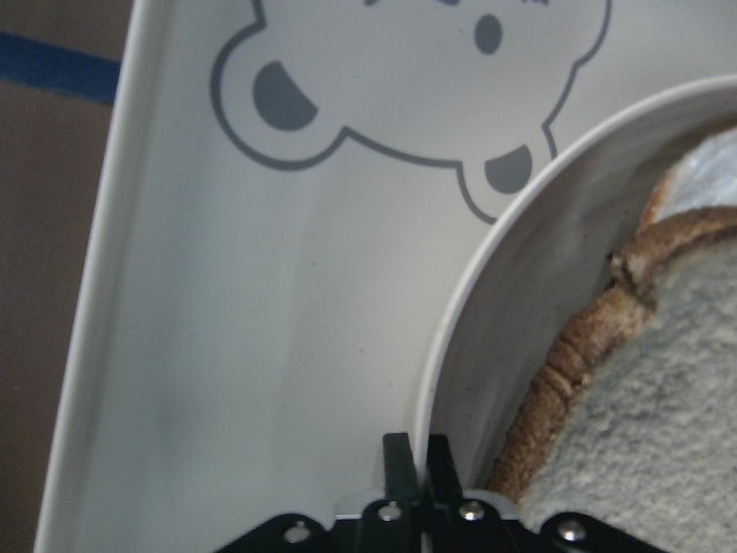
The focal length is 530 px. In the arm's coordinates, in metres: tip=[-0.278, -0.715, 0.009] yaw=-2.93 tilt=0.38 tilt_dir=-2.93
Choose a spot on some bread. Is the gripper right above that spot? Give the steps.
Bread: at (623, 434)
Going straight down, the gripper lands at: (413, 470)
Offset right in the picture ≈ 0.061 m
Offset up in the picture ≈ 0.008 m
Picture right, in the arm's axes = (cos(yaw), sin(yaw)) = (cos(-2.93), sin(-2.93)) = (-0.978, -0.210)
Picture up, in the arm's axes = (-sin(yaw), cos(yaw)) = (0.210, -0.978)
Move = offset right × picture right + offset up × picture up = 0.061 × (-0.978, -0.210) + 0.008 × (0.210, -0.978) = (-0.058, -0.021) m
Goal = tip + move = (-0.278, -0.715) + (-0.058, -0.021) = (-0.336, -0.736) m
Length of the move = √((-0.058)² + (-0.021)²) = 0.062 m
Lined up (within 0.02 m)? 0.062 ≥ 0.02, so no
